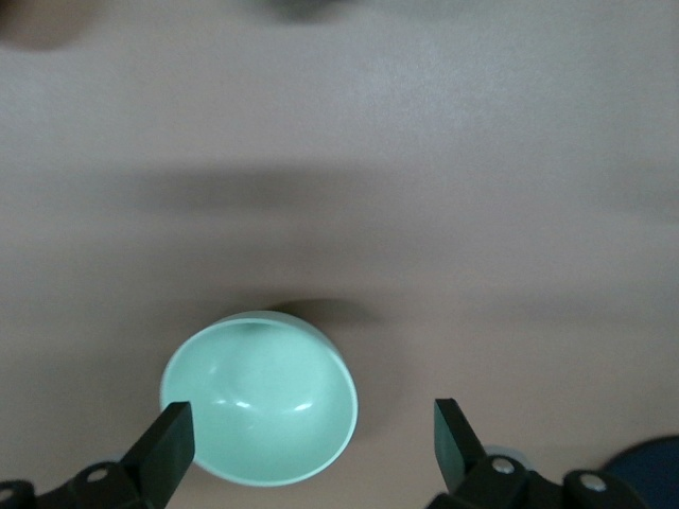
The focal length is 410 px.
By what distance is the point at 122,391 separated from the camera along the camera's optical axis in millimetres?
342

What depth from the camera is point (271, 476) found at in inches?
12.07

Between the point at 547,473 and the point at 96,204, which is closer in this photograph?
the point at 96,204

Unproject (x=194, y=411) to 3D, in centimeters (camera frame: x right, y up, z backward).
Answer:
(-11.4, -12.0, -31.4)

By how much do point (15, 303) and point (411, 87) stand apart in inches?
13.47

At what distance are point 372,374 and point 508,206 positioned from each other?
0.166 metres

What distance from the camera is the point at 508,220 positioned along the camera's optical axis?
293 millimetres

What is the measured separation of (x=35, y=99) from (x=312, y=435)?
1.020 ft

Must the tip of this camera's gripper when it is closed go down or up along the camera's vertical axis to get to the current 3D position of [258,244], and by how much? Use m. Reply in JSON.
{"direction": "up", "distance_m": 0.068}

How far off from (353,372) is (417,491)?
133mm

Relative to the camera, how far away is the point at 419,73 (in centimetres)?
26.8

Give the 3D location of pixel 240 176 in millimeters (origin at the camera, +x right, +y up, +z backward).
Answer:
(-72, 56, -289)

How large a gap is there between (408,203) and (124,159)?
0.666 feet

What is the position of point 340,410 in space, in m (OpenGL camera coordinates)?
(-0.002, -0.115, -0.305)

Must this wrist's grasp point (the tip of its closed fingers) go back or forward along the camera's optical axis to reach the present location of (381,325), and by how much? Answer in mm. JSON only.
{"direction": "forward", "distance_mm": 155}

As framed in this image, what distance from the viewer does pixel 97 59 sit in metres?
0.269

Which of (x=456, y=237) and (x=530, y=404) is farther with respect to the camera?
(x=530, y=404)

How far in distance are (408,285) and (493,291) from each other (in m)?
0.064

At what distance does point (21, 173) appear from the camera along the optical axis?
0.958 feet

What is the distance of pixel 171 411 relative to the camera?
0.450ft

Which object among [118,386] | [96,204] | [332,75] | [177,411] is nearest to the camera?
[177,411]

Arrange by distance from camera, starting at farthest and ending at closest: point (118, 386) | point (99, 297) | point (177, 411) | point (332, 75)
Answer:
point (118, 386), point (99, 297), point (332, 75), point (177, 411)

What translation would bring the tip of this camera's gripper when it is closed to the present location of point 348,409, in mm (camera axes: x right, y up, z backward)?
(15, -51, -132)

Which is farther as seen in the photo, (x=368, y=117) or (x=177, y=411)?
(x=368, y=117)

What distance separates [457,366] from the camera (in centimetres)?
32.7

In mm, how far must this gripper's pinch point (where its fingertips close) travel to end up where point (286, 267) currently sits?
155

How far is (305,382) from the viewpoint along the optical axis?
326mm
